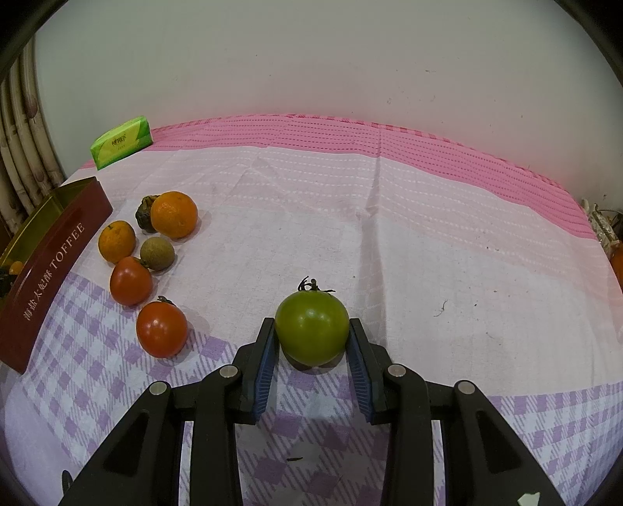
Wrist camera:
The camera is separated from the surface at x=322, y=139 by 30.0 centimetres.
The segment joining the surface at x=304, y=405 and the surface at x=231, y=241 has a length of 12.4 centimetres.
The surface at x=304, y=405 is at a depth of 10.1 centimetres.
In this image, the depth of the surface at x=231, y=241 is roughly 17.1 centimetres.
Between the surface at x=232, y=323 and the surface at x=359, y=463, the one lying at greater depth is the surface at x=232, y=323.
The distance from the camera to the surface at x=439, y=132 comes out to 33.0 centimetres.
